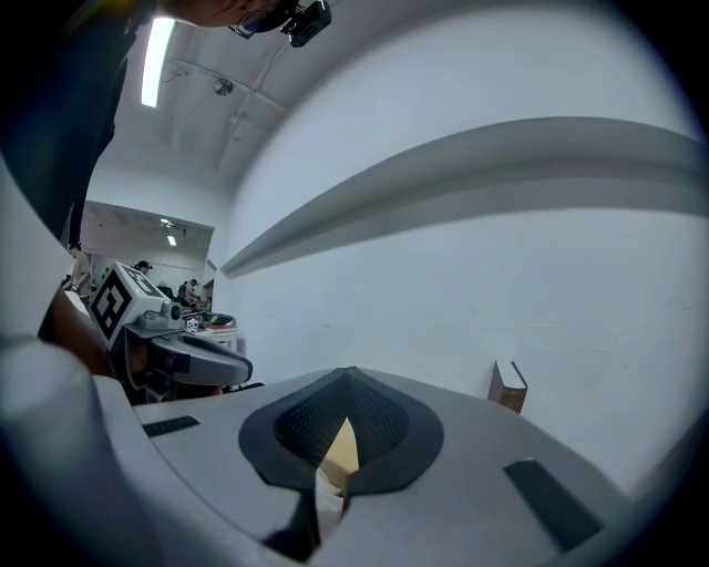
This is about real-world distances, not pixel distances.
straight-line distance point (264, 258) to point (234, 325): 103 centimetres
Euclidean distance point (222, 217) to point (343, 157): 260 centimetres
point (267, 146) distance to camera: 140 centimetres
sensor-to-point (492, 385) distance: 30 centimetres
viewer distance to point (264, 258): 123 centimetres
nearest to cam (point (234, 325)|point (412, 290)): Point (412, 290)
